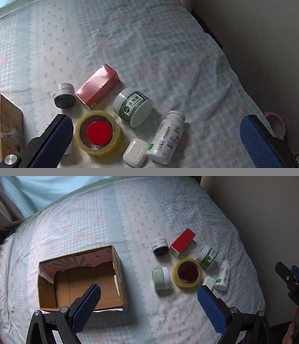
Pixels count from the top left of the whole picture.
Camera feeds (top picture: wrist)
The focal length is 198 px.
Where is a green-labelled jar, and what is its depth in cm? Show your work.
Pixel: (133, 107)
Edge pixels: (122, 120), (142, 93)
Apparent size = sqrt((142 - 122)**2 + (120 - 93)**2) = 34 px
Physical size ~ 6.8 cm
Distance = focal length * physical size / apparent size = 198 * 6.8 / 34 = 39.6 cm
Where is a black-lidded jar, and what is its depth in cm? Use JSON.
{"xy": [64, 95], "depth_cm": 40.7}
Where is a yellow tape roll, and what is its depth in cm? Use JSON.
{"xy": [99, 135], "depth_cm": 36.8}
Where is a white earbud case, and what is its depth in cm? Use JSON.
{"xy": [135, 152], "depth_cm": 36.5}
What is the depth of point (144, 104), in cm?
38.2
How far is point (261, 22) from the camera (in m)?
0.51
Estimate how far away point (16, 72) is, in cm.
48.9
